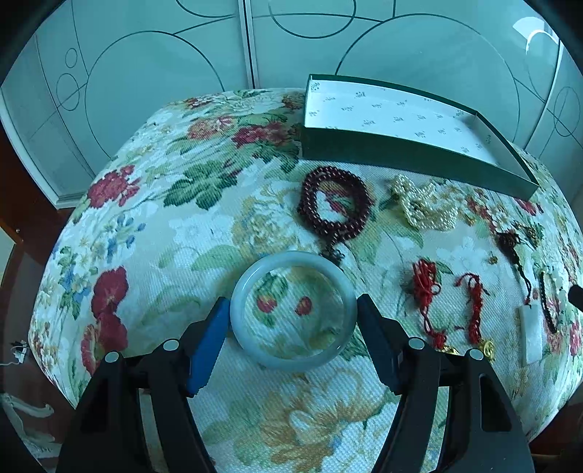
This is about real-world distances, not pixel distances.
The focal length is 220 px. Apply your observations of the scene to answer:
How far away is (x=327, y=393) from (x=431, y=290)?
0.09 m

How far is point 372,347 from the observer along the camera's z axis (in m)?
0.09

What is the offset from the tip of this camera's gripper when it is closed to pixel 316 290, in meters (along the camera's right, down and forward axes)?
(0.014, -0.006, 0.004)

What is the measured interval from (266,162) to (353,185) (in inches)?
3.39

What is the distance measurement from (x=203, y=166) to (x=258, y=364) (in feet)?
0.62

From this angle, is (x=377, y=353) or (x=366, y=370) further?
(x=366, y=370)

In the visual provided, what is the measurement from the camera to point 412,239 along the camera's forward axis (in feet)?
0.50

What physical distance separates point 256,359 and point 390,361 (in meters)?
0.07

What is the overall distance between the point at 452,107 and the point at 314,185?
0.35 meters

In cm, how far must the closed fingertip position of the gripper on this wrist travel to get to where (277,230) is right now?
5.4

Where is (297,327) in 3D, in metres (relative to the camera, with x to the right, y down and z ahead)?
(0.002, 0.048, 0.122)

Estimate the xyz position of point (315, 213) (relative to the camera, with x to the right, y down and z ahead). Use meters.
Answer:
(0.015, -0.021, 0.155)

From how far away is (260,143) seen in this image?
22.2cm

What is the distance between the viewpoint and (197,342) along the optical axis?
0.07m

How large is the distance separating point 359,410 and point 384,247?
109 millimetres

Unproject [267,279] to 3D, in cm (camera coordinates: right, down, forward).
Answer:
(-1.7, 2.3, 13.9)

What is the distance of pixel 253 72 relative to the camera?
1.102 ft

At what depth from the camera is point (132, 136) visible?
275 mm

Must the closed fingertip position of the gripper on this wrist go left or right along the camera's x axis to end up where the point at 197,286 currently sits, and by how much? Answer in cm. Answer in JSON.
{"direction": "left", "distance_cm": 6.3}

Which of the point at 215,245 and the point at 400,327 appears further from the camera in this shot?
the point at 215,245

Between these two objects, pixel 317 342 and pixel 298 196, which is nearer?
pixel 317 342

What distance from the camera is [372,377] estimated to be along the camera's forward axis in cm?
10.3

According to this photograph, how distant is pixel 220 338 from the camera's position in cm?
9.5

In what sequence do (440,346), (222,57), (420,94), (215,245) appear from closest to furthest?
1. (440,346)
2. (215,245)
3. (420,94)
4. (222,57)

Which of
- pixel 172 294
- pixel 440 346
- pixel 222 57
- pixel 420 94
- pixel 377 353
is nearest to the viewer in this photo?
pixel 377 353

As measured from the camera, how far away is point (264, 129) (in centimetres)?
23.9

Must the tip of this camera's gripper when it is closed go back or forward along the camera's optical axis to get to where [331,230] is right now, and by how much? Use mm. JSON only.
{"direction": "forward", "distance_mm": 18}
